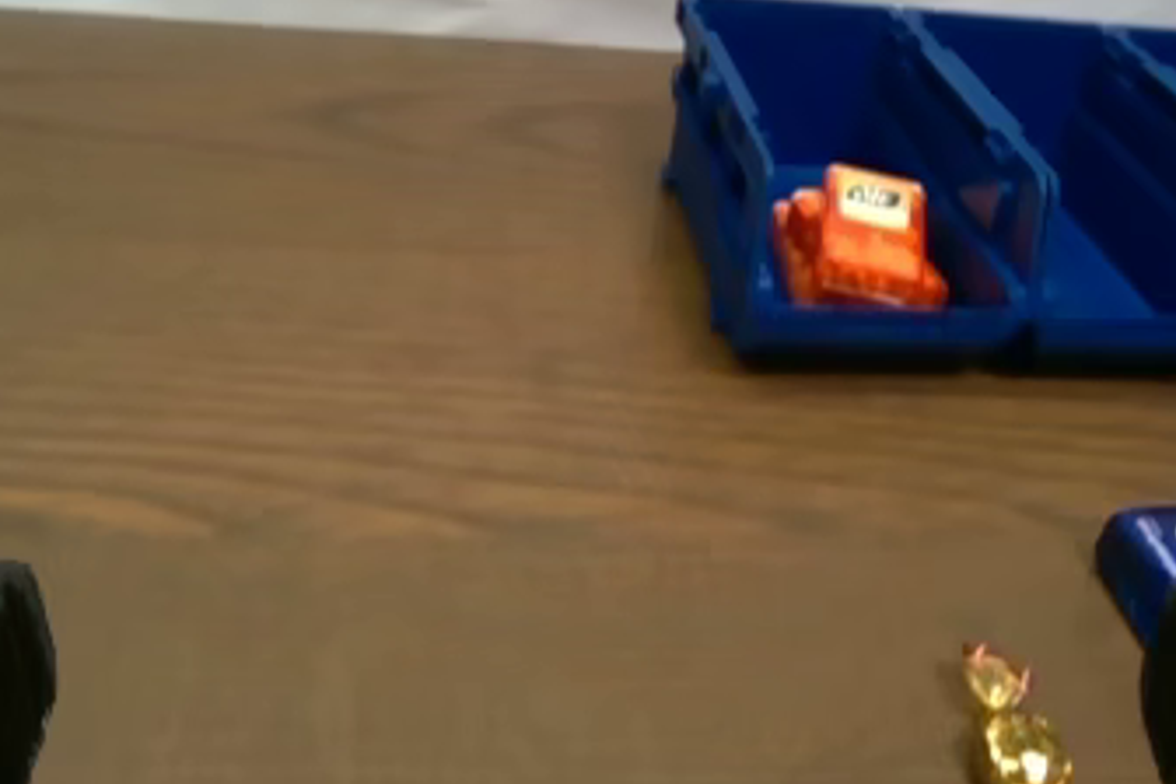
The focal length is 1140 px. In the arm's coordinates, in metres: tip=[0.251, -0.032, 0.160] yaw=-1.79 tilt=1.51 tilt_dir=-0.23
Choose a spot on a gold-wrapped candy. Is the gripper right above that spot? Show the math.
Gold-wrapped candy: at (1023, 768)
Spot straight below the gripper: below the image
Error right in the image: about 0.121 m
Error up in the image: about 0.108 m
Image right, in the arm's axes = (cos(yaw), sin(yaw)) = (cos(-1.79), sin(-1.79)) = (-0.217, -0.976)
Image up, in the arm's axes = (-sin(yaw), cos(yaw)) = (0.976, -0.217)
Move = error right * image right + error up * image up = 0.121 * (-0.217, -0.976) + 0.108 * (0.976, -0.217) = (0.079, -0.142) m
New position = tip + move = (0.251, -0.032) + (0.079, -0.142) = (0.330, -0.174) m
Distance to move = sqrt(0.079^2 + (-0.142)^2) = 0.162 m
Lined up (within 0.02 m)? 0.162 >= 0.02, so no
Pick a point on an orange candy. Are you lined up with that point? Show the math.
Orange candy: at (845, 225)
Spot straight below the gripper: below the image
Error right in the image: about 0.093 m
Error up in the image: about 0.284 m
Image right, in the arm's axes = (cos(yaw), sin(yaw)) = (cos(-1.79), sin(-1.79)) = (-0.217, -0.976)
Image up, in the arm's axes = (-sin(yaw), cos(yaw)) = (0.976, -0.217)
Move = error right * image right + error up * image up = 0.093 * (-0.217, -0.976) + 0.284 * (0.976, -0.217) = (0.257, -0.152) m
New position = tip + move = (0.251, -0.032) + (0.257, -0.152) = (0.508, -0.184) m
Distance to move = sqrt(0.257^2 + (-0.152)^2) = 0.299 m
Lined up (within 0.02 m)? 0.299 >= 0.02, so no
